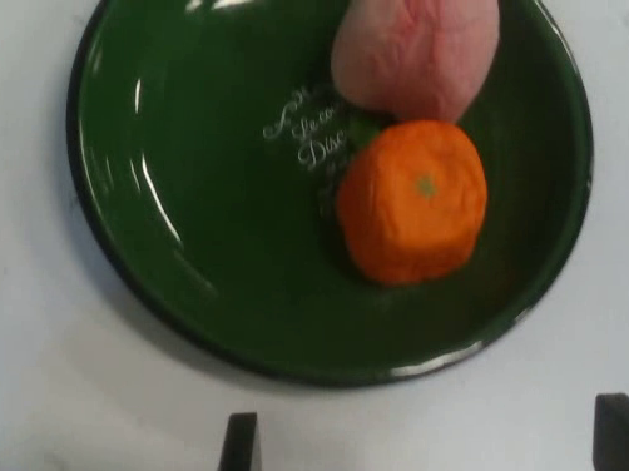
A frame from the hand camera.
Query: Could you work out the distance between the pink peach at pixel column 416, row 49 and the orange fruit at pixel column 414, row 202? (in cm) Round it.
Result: 6 centimetres
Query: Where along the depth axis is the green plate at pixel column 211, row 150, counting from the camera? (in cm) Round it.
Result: 34 centimetres
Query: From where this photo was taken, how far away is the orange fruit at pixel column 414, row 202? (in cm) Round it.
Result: 30 centimetres
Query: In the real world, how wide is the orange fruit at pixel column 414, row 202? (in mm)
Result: 63 millimetres
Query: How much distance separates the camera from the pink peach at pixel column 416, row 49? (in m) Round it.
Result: 0.31 metres
